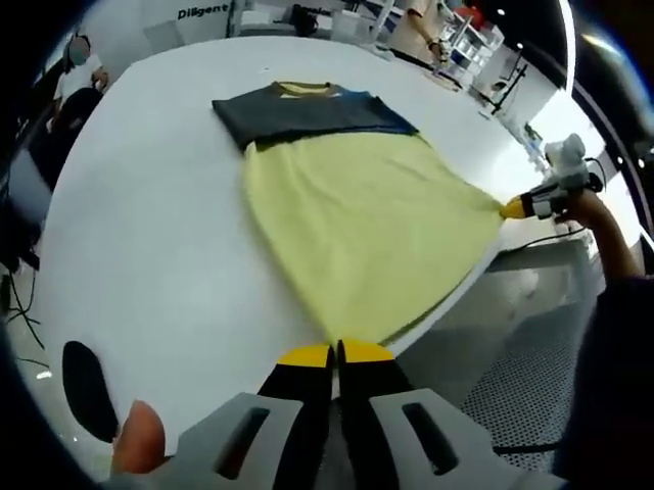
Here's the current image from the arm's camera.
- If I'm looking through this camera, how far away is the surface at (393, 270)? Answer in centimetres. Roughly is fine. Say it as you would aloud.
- twenty centimetres
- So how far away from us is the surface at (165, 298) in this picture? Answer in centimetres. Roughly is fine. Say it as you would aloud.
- fourteen centimetres
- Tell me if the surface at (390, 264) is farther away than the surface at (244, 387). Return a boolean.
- true
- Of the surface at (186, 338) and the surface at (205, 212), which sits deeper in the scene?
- the surface at (205, 212)
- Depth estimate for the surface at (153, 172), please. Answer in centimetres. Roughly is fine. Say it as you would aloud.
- eighteen centimetres
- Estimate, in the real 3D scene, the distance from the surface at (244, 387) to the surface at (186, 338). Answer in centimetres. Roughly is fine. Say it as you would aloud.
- six centimetres
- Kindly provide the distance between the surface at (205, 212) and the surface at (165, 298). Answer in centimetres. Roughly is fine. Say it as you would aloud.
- nine centimetres
